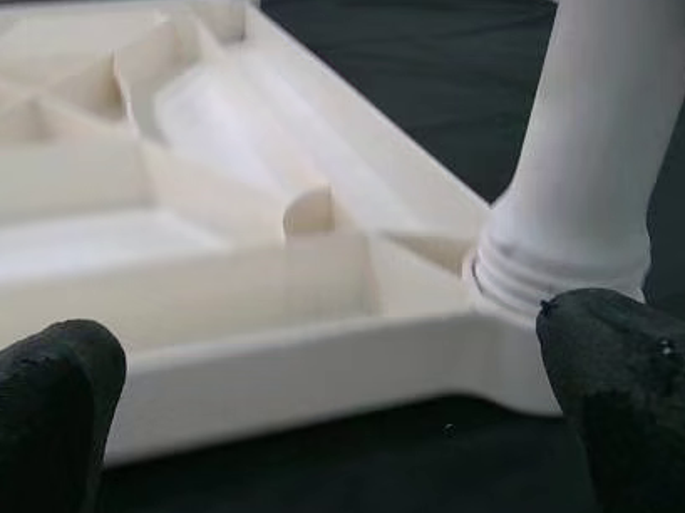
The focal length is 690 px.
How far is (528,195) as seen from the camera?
20.0 cm

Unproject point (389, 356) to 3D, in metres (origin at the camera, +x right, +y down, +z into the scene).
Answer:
(0.013, 0.028, 0.195)

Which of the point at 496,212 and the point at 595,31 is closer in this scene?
the point at 595,31

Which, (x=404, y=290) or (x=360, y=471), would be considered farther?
(x=404, y=290)

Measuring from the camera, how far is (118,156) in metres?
0.31

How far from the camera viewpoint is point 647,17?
0.16 metres

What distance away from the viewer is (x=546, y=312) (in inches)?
3.99

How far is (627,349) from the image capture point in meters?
0.08

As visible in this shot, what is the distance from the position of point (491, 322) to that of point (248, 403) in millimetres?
74

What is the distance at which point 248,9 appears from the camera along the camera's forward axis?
554 millimetres

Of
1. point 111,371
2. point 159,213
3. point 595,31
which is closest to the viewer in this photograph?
point 111,371

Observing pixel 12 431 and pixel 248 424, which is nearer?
pixel 12 431

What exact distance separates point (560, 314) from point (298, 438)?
0.12 meters

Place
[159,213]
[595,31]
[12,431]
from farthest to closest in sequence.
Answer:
[159,213]
[595,31]
[12,431]

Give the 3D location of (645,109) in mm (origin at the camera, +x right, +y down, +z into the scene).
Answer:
(75, -37, 177)

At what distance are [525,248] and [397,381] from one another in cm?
5.4

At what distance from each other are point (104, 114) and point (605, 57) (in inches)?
11.63

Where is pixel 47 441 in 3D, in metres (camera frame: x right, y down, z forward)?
(-0.032, 0.020, 0.071)

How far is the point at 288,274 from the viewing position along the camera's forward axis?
0.734 feet

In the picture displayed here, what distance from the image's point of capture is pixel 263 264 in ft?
0.72

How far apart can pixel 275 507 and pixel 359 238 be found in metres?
0.09

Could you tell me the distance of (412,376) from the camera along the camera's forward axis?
0.654ft

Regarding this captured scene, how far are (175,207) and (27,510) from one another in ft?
0.80
